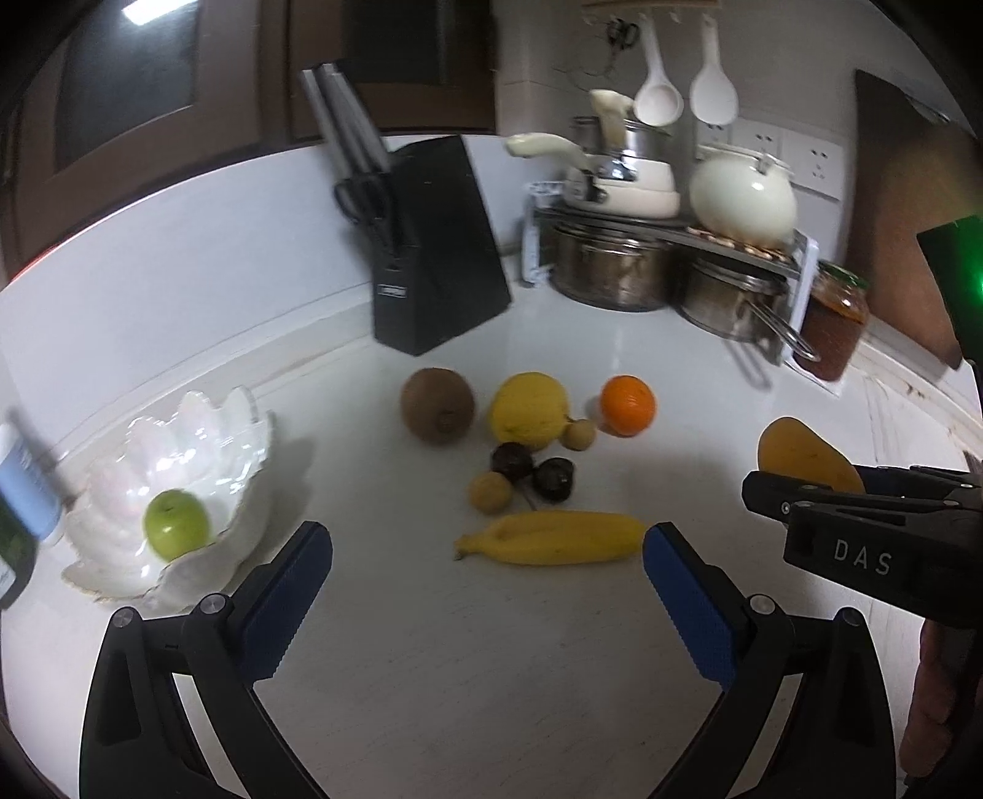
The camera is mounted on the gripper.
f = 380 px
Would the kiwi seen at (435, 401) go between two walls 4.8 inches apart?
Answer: yes
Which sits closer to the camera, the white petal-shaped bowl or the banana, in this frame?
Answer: banana
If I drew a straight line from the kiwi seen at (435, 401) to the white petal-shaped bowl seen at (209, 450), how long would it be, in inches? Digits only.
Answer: 8
